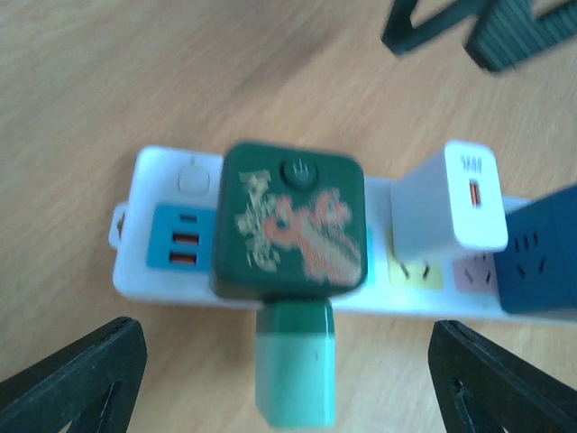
Q1. In image pixel coordinates, with x growing rightward, does the white plug at pixel column 447, row 211 have a smaller x value than the dark green cube plug at pixel column 291, row 239?
A1. no

Q2. Moving the white plug at pixel column 447, row 211 which way, left or right, would make it less off-centre in the picture?
A2. left

